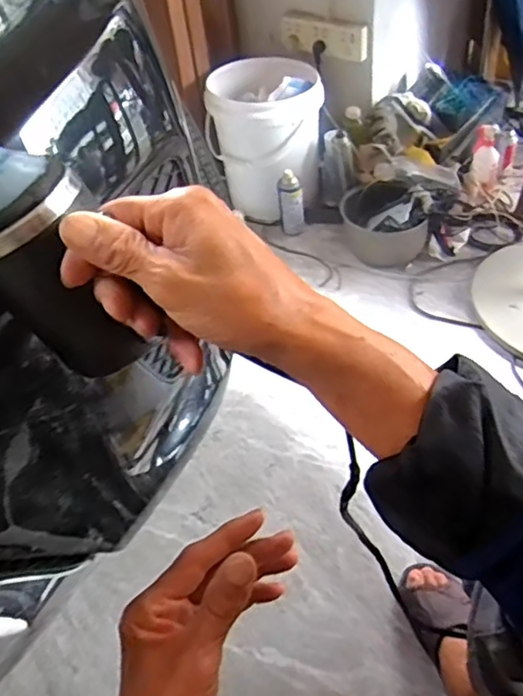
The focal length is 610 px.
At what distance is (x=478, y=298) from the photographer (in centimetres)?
134.0

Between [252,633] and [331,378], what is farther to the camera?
[252,633]

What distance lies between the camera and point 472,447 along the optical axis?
31.7 cm

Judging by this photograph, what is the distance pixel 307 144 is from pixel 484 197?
51.2 centimetres

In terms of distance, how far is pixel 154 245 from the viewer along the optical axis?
0.325 meters

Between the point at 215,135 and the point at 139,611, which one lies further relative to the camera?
the point at 215,135

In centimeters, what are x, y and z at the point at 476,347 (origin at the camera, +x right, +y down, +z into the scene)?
(45.9, -0.2, 125.8)

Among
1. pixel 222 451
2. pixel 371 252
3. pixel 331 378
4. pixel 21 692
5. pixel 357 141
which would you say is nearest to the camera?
pixel 331 378

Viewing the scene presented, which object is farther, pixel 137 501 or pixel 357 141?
pixel 357 141

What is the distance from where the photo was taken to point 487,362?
4.067 ft

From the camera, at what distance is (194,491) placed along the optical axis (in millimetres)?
1142

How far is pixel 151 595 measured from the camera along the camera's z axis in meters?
0.411

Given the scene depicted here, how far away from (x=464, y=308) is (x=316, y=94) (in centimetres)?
66.5

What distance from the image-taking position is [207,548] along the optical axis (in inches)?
16.57

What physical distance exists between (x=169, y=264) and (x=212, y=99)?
1285 mm

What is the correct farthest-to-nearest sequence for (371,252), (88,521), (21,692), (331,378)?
1. (371,252)
2. (21,692)
3. (88,521)
4. (331,378)

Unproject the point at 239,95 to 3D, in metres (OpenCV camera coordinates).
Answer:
(-0.055, -0.652, 1.522)

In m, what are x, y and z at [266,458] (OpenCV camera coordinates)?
(0.014, 0.200, 1.165)

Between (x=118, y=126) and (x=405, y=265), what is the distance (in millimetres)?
923

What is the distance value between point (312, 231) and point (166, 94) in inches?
42.87

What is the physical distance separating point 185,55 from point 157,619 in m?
1.374

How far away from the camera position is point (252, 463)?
3.825ft

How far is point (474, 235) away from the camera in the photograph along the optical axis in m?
1.497
